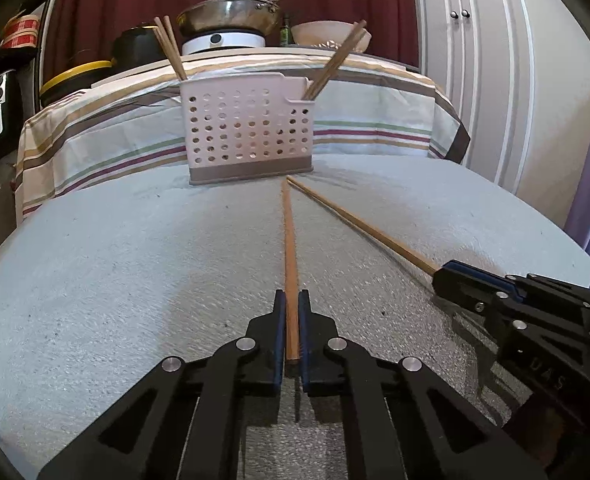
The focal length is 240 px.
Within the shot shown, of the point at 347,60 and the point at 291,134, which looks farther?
the point at 347,60

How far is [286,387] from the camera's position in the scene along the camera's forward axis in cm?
9.3

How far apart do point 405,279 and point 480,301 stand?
6.1cm

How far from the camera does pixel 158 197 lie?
0.264 m

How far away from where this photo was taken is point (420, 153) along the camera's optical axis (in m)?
0.527

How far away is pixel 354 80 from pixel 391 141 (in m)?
0.178

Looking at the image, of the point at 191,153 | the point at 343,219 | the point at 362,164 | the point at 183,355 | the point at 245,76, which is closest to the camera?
the point at 183,355

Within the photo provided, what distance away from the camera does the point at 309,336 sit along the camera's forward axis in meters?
0.084

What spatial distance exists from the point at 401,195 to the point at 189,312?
258mm

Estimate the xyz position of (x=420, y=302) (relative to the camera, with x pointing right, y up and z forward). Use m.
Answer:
(0.079, -0.040, 0.133)

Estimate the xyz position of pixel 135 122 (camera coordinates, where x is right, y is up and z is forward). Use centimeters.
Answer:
(-34.8, 25.5, 38.9)

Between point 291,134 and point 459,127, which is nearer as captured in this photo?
point 291,134

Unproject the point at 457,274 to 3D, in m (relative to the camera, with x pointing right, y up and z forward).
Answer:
(0.093, -0.020, 0.113)

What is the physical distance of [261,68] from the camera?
15.62 inches

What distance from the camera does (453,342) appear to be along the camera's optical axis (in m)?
0.106

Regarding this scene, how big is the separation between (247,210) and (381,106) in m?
0.464

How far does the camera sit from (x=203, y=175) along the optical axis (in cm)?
30.0

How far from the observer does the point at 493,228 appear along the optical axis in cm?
21.1

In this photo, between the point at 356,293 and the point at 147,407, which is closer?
the point at 147,407

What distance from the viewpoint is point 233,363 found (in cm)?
6.6

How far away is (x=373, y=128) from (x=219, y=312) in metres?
0.547

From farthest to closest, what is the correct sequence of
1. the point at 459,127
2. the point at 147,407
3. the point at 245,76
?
the point at 459,127 → the point at 245,76 → the point at 147,407

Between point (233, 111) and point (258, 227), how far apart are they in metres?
0.168
